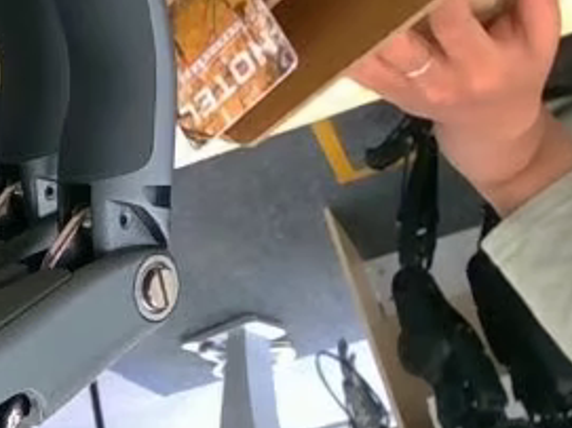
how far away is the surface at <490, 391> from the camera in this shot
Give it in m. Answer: 1.93
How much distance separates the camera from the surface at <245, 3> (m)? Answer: 0.27
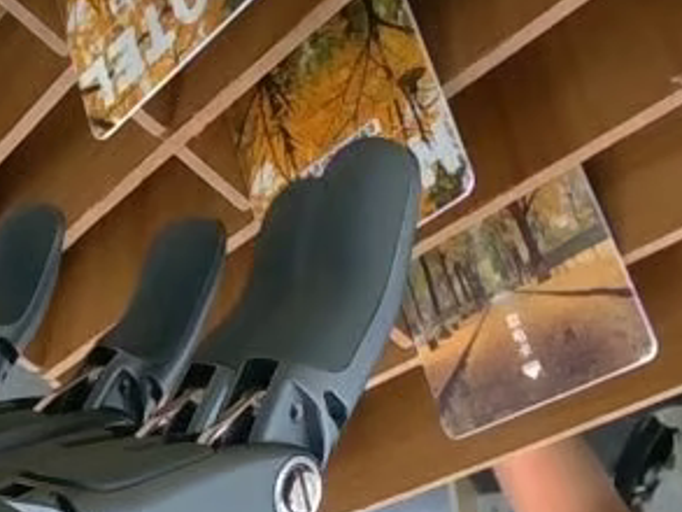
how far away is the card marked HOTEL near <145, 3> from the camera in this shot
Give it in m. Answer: 0.18
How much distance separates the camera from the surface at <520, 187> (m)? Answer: 0.20
